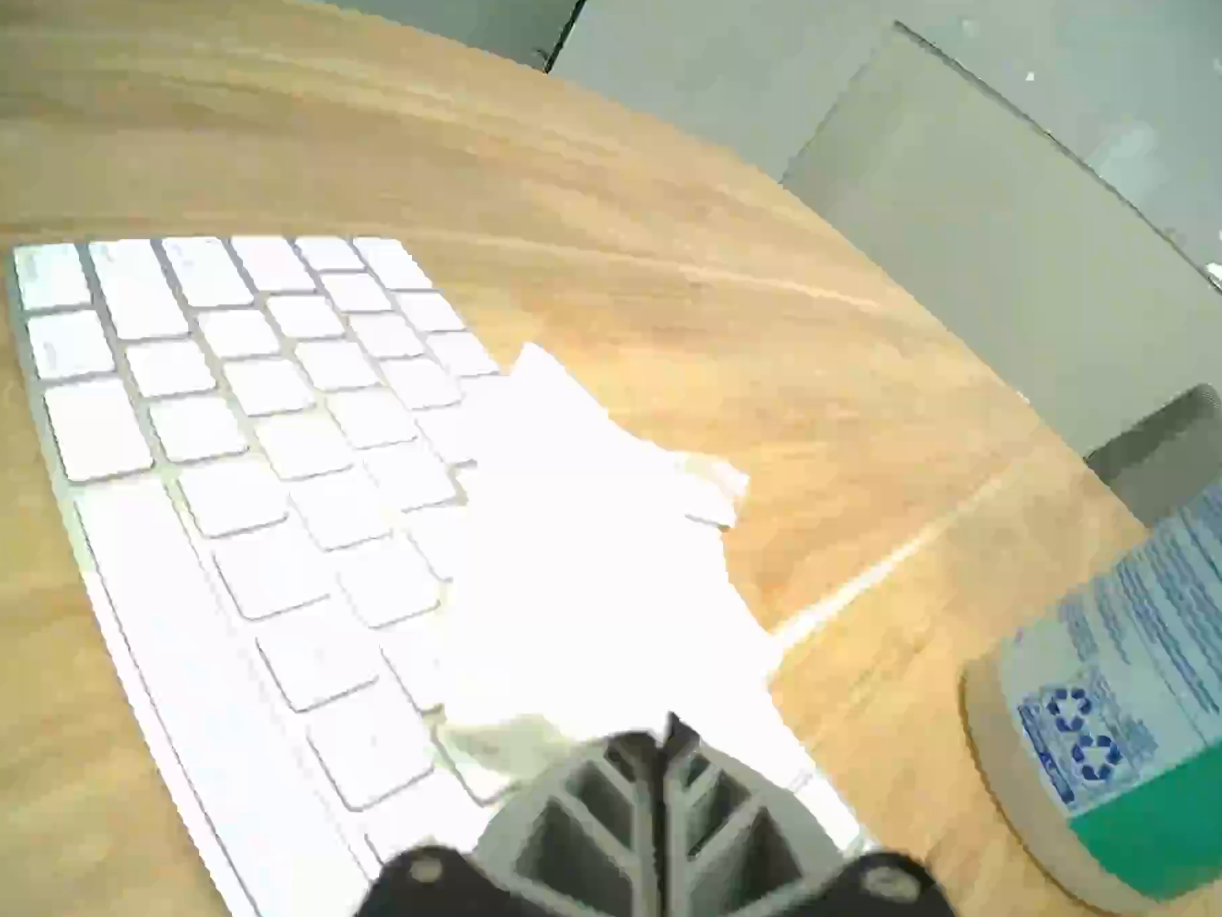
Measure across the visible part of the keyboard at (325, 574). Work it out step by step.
Real size: about 6.9 cm
Opposite edges: (107, 646), (463, 529)
Size in the image = sqrt((463 - 107)^2 + (646 - 529)^2) = 375 px
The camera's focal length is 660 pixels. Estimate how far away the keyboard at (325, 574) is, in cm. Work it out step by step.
Depth = focal length * real size / size in the image = 660 * 6.9 / 375 = 12.1 cm
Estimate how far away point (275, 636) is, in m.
0.11
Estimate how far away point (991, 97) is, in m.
2.08
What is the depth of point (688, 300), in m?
0.34
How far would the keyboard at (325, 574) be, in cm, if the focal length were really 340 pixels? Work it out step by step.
Depth = focal length * real size / size in the image = 340 * 6.9 / 375 = 6.3 cm
